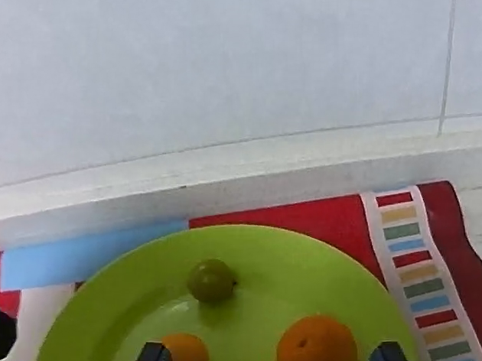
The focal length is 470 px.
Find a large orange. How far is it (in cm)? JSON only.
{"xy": [317, 349], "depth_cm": 23.1}
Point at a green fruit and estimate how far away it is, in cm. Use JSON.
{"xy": [210, 281], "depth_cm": 28.7}
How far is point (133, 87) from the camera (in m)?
0.295
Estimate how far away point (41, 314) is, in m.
0.306
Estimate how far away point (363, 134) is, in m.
0.343
